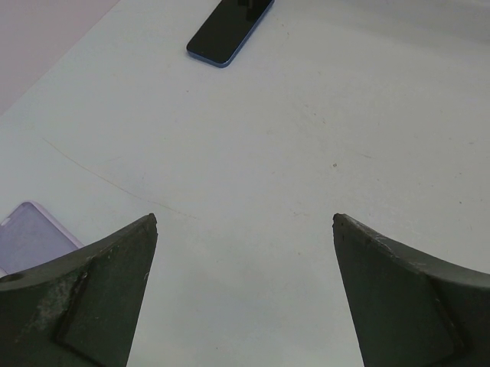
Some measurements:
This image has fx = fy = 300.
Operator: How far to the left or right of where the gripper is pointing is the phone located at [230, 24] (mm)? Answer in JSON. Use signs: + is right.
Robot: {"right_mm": -22}
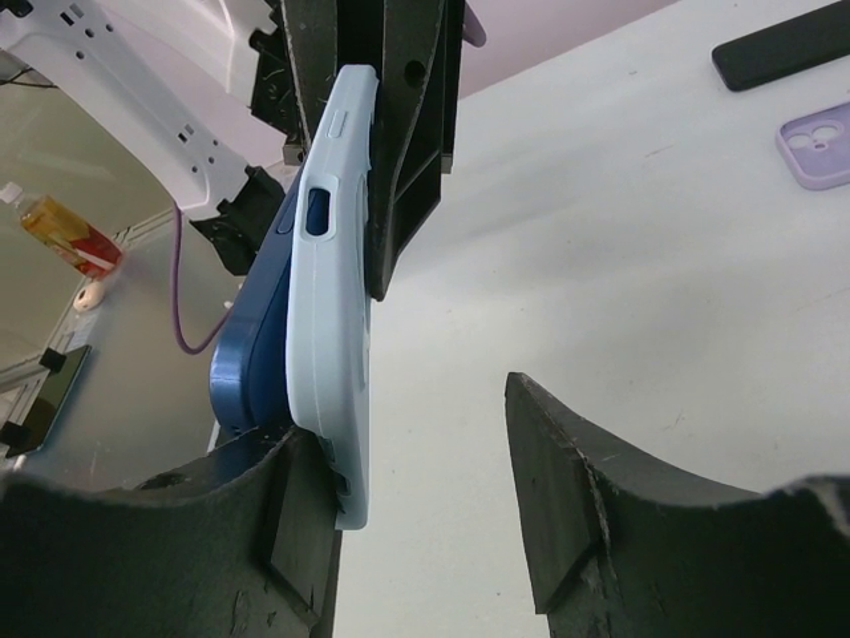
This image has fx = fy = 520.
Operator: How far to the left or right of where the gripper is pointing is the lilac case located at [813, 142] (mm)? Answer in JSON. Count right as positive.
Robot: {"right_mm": 302}
